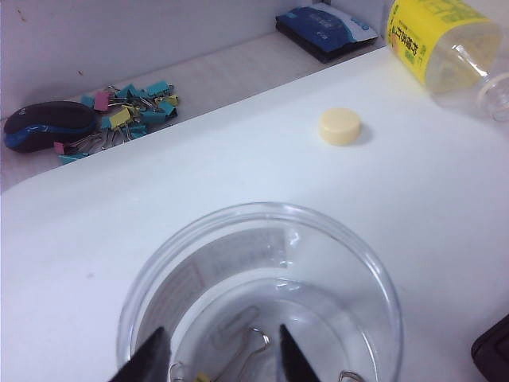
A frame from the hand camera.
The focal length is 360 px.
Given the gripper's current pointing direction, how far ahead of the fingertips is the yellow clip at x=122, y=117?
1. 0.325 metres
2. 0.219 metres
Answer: 1
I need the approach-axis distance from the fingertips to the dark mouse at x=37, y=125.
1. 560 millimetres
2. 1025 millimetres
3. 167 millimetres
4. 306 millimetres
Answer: 4
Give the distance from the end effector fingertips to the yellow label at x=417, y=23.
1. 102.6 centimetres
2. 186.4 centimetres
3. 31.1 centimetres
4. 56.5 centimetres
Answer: 3
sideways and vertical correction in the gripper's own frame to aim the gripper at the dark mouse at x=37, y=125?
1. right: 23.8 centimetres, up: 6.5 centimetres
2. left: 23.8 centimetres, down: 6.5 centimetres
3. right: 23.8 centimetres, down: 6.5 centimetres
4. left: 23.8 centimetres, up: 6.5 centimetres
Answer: 2
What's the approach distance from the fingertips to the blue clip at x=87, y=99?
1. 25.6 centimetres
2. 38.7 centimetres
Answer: 2
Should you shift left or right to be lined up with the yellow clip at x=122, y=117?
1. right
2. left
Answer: 2
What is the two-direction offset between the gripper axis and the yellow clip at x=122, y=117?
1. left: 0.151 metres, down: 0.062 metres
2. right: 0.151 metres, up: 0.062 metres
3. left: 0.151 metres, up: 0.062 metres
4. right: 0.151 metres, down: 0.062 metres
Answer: 1
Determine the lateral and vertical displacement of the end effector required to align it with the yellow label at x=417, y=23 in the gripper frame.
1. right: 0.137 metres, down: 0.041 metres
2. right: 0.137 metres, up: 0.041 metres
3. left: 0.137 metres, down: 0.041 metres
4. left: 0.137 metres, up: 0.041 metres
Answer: 2
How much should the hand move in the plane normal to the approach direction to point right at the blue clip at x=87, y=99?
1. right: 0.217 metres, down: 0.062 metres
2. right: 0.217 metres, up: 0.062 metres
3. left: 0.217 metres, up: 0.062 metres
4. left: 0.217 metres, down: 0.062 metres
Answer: 4
